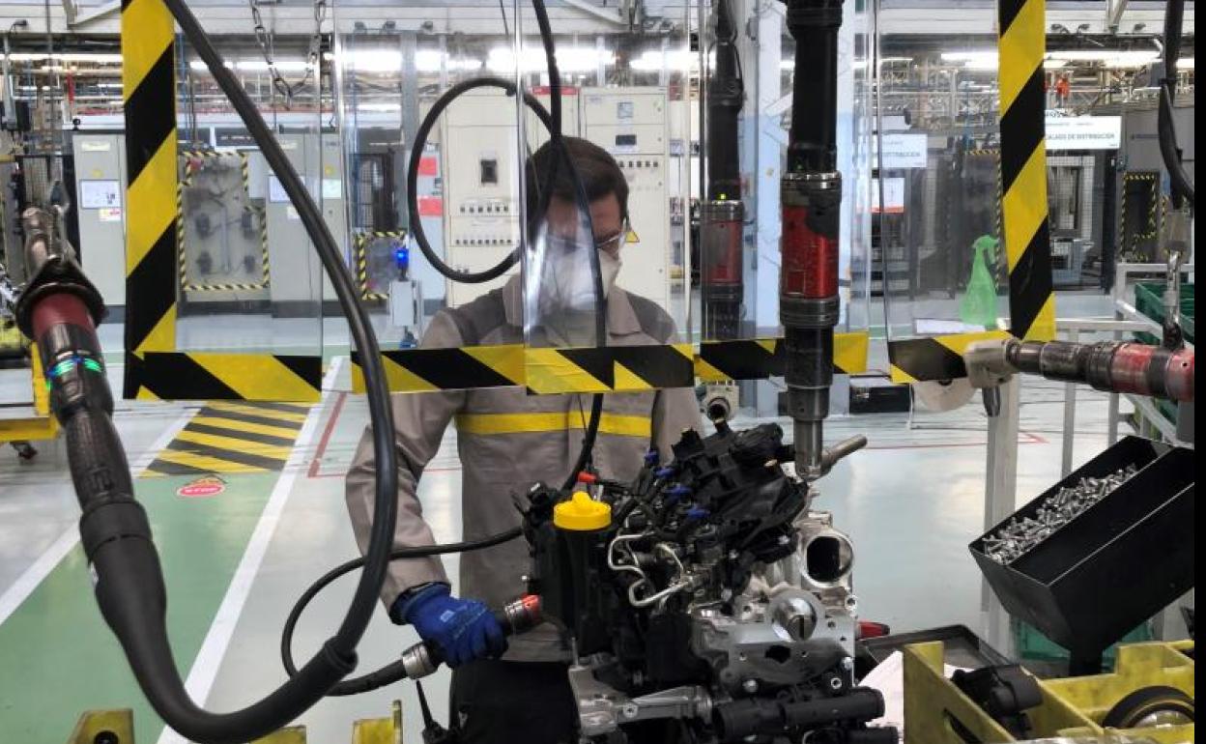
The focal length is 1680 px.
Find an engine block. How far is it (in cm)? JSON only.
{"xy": [705, 599], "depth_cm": 211.8}
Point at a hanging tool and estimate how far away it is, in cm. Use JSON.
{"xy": [1087, 365], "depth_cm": 210.6}
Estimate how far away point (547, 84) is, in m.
2.303
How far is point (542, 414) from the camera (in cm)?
294.1
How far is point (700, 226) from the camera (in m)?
2.451
